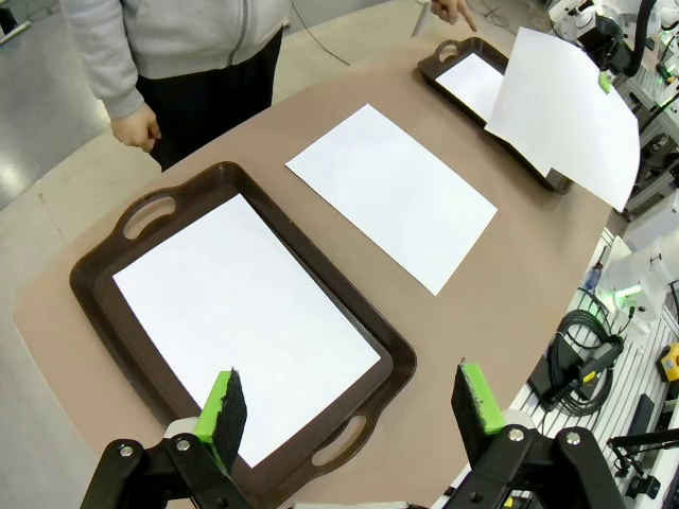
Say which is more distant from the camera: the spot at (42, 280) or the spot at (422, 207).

the spot at (422, 207)

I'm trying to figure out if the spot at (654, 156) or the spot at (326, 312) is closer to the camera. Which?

the spot at (326, 312)

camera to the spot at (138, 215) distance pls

roughly 48.3 centimeters

